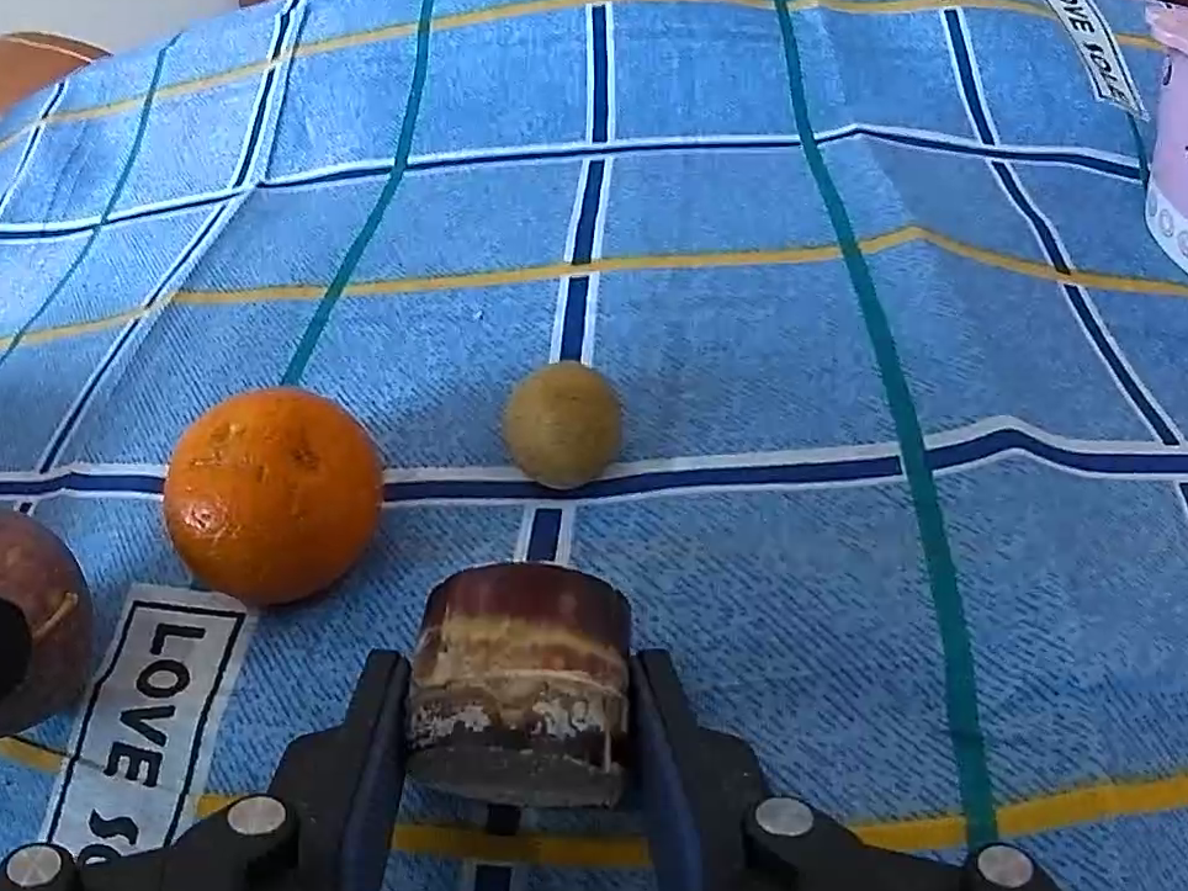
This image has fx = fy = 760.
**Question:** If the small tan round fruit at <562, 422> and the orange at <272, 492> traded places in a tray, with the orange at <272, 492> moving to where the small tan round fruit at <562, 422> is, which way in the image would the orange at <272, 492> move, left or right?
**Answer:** right

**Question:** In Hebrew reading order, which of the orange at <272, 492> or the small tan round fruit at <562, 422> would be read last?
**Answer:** the orange

